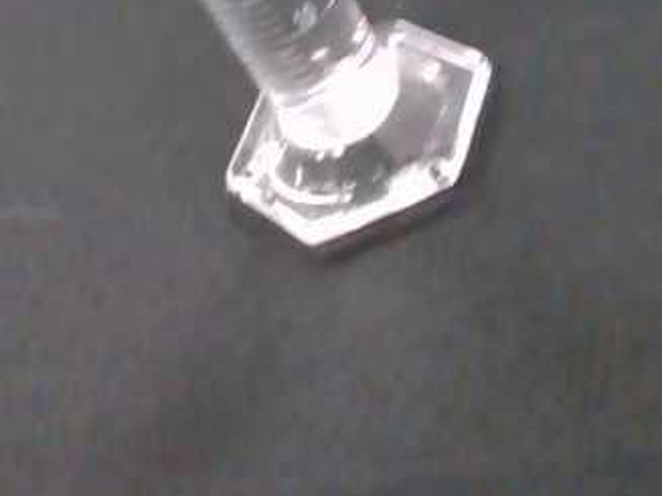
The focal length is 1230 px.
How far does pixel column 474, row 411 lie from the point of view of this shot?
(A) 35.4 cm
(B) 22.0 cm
B
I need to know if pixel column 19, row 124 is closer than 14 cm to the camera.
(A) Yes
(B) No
B
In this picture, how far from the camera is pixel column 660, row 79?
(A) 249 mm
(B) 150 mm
A
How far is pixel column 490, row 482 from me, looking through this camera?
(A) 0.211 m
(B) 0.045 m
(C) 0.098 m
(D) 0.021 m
A
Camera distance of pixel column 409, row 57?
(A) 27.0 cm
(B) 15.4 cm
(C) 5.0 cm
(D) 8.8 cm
A
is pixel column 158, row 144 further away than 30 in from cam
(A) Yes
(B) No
B
